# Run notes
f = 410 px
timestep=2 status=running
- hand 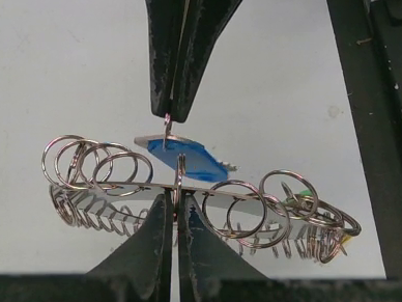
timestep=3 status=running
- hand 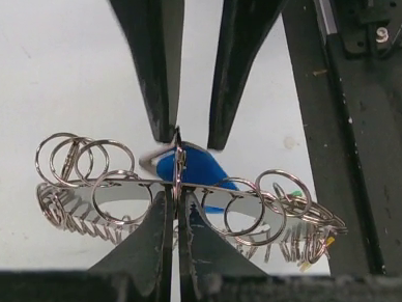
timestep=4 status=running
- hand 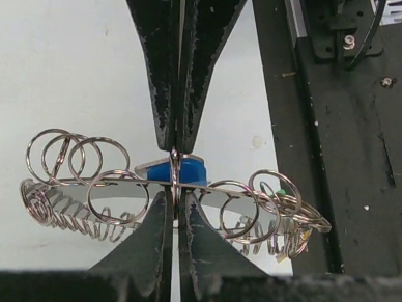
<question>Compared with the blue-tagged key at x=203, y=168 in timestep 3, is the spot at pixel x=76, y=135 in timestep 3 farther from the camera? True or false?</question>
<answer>true</answer>
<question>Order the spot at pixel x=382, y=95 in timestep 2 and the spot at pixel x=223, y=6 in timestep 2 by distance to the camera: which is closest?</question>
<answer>the spot at pixel x=223, y=6 in timestep 2</answer>
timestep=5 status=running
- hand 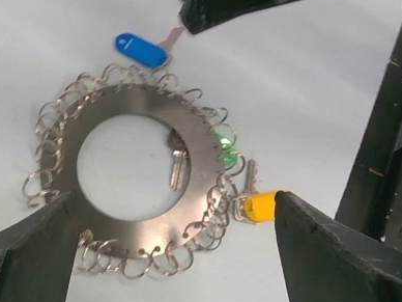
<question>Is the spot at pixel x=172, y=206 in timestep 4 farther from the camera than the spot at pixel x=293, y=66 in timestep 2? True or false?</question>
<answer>false</answer>
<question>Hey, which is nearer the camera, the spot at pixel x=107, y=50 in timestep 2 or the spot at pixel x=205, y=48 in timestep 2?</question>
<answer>the spot at pixel x=205, y=48 in timestep 2</answer>
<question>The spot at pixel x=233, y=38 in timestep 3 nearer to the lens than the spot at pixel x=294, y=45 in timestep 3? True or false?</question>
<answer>true</answer>
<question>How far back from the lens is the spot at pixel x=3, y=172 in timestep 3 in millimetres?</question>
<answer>428 millimeters</answer>
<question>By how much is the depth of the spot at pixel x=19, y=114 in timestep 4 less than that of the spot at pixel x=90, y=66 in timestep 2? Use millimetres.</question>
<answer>81 millimeters</answer>
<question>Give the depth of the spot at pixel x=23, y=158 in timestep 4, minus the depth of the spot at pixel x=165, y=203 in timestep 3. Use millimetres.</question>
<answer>263 millimeters</answer>
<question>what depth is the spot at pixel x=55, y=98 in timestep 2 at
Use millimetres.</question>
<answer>491 millimeters</answer>
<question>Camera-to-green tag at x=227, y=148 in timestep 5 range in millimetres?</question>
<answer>335 millimeters</answer>
